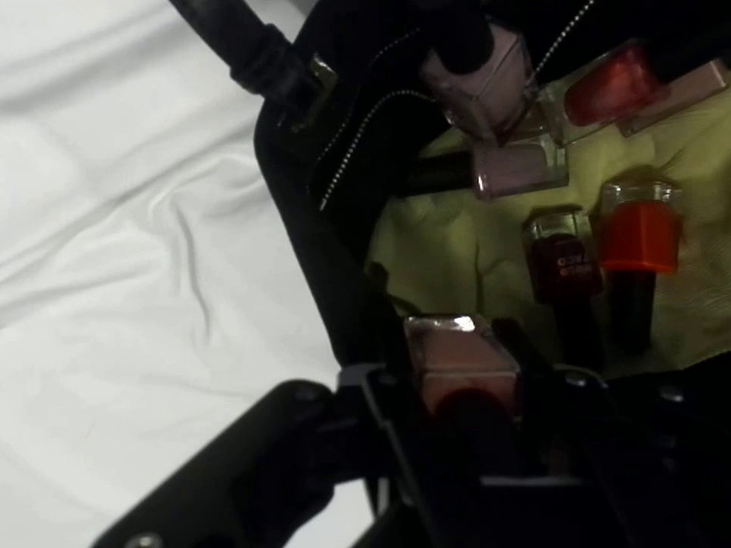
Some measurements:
Question: Along the viewing direction, how far away is point (730, 224)?
Answer: 25.4 centimetres

Question: Distance between point (193, 107) and point (521, 485) please
Answer: 27.7 centimetres

Question: Give me the range from the camera to point (521, 485).
Answer: 9.7 centimetres

Question: Which lies at the greater depth: point (562, 261) or point (470, 132)?
Answer: point (562, 261)

Question: What's the depth to point (334, 384)?
Answer: 38.4 centimetres

